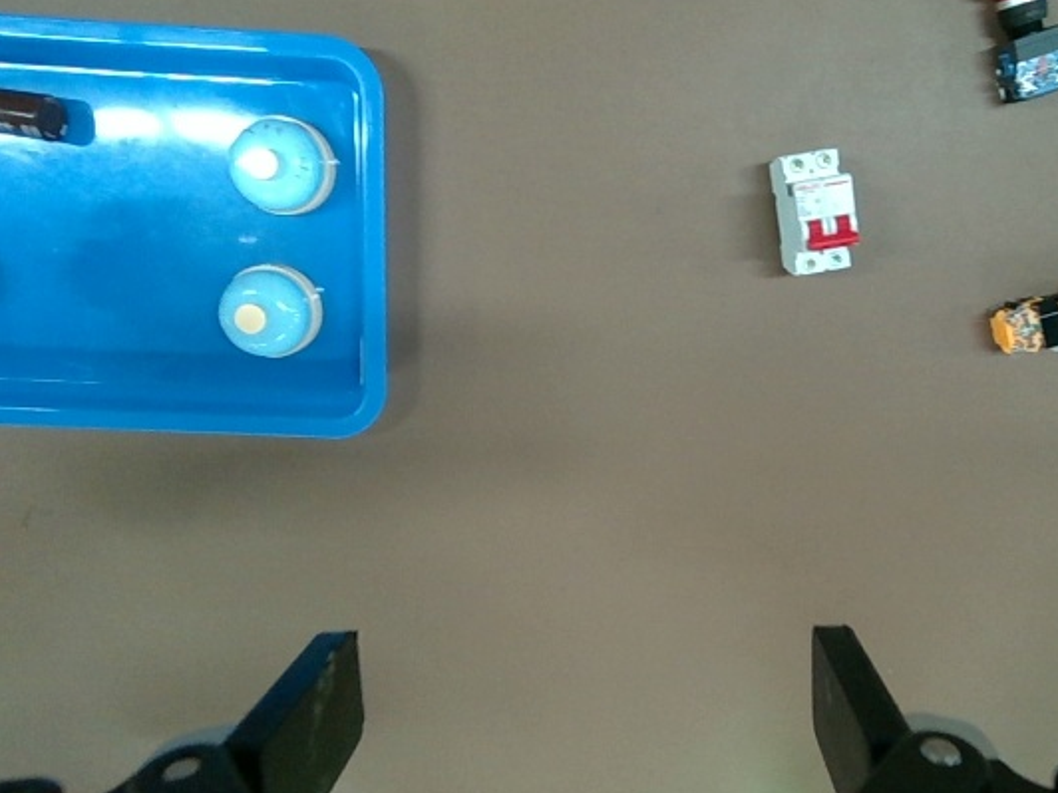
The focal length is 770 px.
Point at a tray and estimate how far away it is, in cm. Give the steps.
Location: (126, 229)
Opposite edges: (191, 28), (191, 430)
Apparent size = 430 − 28 = 402 px
Real size ≈ 26.2 cm
Distance from the camera = focal length × real size ÷ apparent size = 770 × 26.2 ÷ 402 = 50.2 cm
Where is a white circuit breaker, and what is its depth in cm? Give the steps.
Location: (812, 185)
Opposite edges: (807, 151), (824, 271)
Apparent size = √((824 − 807)² + (271 − 151)²) = 121 px
Real size ≈ 7.7 cm
Distance from the camera = focal length × real size ÷ apparent size = 770 × 7.7 ÷ 121 = 49.0 cm
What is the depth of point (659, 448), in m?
0.571
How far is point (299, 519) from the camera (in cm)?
57.6
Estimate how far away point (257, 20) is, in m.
0.504
